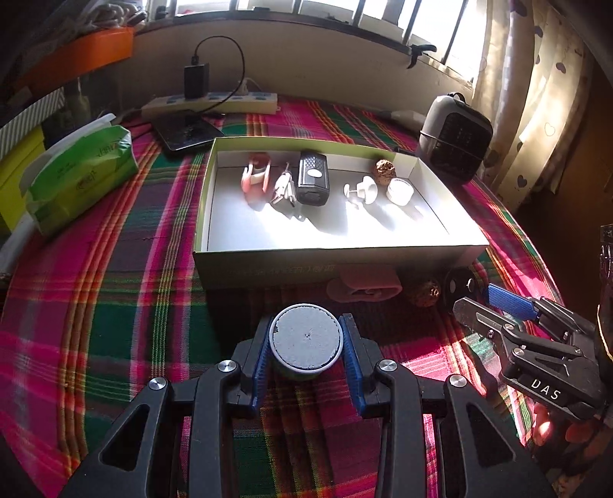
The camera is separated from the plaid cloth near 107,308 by 11.3 cm.
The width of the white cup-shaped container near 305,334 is 3.2 cm.
